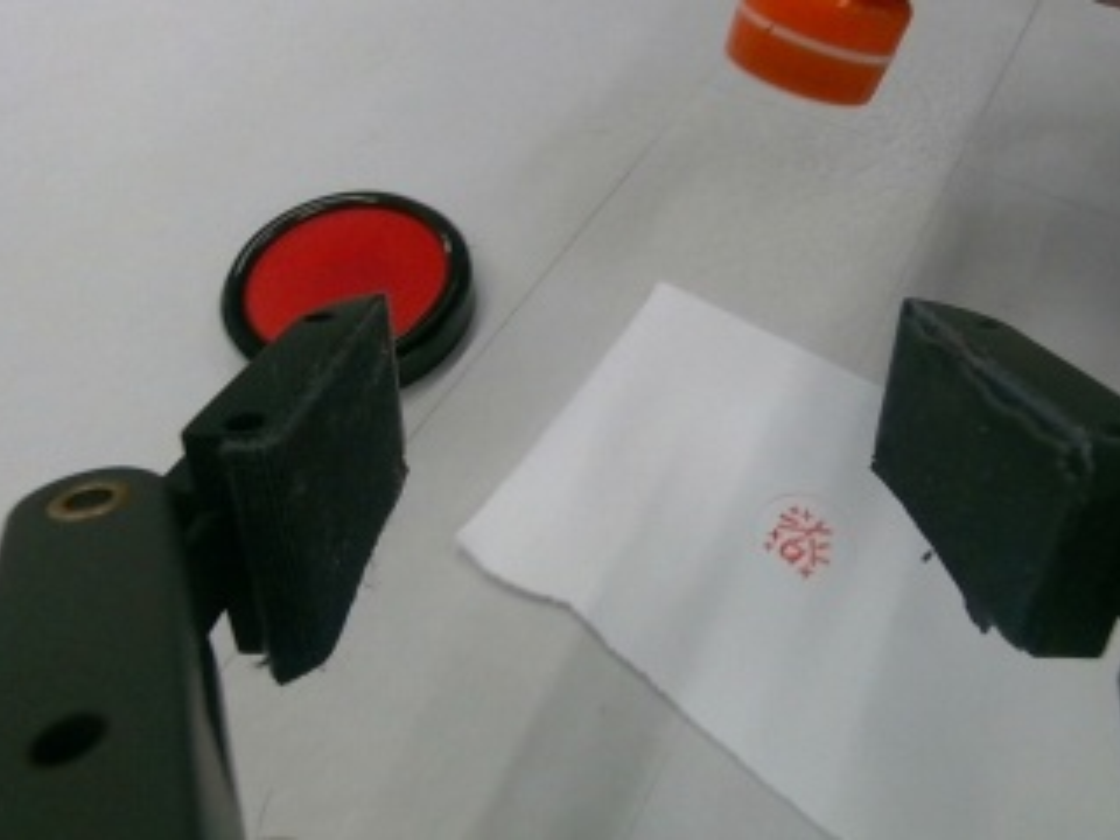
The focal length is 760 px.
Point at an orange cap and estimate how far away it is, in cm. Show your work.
Location: (817, 43)
Edges: (729, 52), (894, 52)
Span in the image = 894 − 729 = 165 px
Physical span ≈ 2.5 cm
Distance from the camera = focal length × physical span / span in the image = 760 × 2.5 / 165 = 11.5 cm
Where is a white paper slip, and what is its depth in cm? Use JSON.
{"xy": [691, 516], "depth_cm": 18.2}
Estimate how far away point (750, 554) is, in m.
0.177
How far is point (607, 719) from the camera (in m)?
0.158
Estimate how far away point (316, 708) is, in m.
0.161
